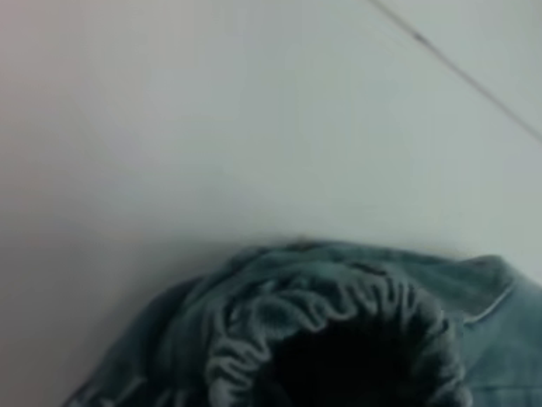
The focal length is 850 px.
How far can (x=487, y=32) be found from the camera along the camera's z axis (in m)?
0.61

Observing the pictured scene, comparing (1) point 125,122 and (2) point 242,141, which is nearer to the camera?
(1) point 125,122

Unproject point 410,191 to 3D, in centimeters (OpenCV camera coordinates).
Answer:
(7.1, -0.6, 43.2)

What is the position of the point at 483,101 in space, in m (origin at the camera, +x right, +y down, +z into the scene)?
(0.140, -0.067, 0.559)

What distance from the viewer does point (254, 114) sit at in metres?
0.34

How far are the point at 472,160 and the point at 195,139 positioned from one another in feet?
0.83

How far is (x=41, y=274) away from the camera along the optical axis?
0.24 meters

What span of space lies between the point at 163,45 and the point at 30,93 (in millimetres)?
68

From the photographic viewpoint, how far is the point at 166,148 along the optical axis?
0.29m

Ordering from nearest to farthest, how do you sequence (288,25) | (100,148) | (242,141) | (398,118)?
(100,148), (242,141), (288,25), (398,118)

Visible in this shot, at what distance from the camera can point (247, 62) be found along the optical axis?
34.9 cm

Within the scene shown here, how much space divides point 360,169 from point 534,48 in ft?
1.18

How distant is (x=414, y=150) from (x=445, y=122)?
0.06 meters

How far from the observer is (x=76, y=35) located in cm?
27.6

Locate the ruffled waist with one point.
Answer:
(343, 375)

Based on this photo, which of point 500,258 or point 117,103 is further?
point 500,258

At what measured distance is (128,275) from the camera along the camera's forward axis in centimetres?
26.1

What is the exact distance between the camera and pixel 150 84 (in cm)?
29.7
